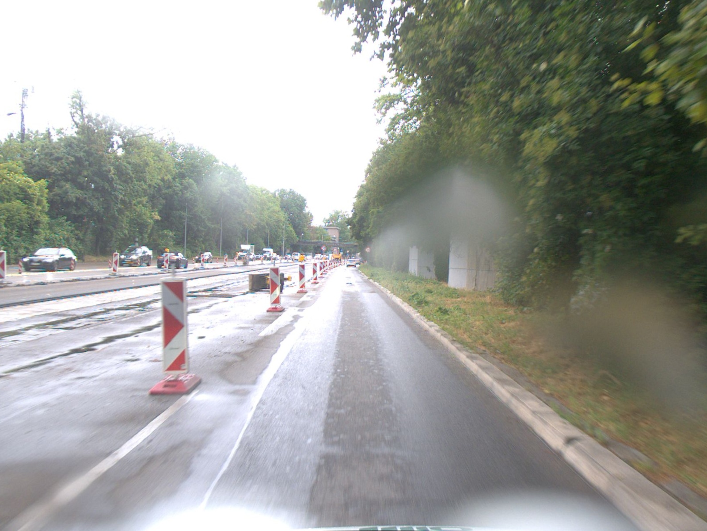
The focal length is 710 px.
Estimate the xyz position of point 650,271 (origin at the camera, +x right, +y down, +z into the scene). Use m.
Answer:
(3.55, 0.06, 8.42)

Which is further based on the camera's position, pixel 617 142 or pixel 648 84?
pixel 617 142

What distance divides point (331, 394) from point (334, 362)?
2477 millimetres

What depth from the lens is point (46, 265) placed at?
1718 inches

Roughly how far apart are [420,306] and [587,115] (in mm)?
14575

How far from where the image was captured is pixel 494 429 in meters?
6.56

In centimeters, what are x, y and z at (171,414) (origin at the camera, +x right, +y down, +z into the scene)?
(-177, 138, 699)

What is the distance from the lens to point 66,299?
23.4m

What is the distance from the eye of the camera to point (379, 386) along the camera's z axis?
876cm

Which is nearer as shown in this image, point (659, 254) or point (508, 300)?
point (659, 254)

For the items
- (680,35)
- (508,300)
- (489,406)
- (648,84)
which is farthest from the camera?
(508,300)

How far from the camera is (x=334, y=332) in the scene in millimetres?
15243

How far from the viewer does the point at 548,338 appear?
39.2 ft

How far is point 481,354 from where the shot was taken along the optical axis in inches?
418

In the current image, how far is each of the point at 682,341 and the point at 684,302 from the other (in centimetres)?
52

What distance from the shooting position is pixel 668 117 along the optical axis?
24.1 ft

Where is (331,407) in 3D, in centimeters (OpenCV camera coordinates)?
(-23, 142, 748)

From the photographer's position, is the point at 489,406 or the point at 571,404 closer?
the point at 571,404

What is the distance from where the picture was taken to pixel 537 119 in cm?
864

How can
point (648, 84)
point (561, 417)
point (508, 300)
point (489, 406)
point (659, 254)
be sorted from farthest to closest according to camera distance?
1. point (508, 300)
2. point (659, 254)
3. point (489, 406)
4. point (561, 417)
5. point (648, 84)

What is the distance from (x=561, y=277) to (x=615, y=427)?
334 inches

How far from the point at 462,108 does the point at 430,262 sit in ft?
132

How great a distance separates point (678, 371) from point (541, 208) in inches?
99.3
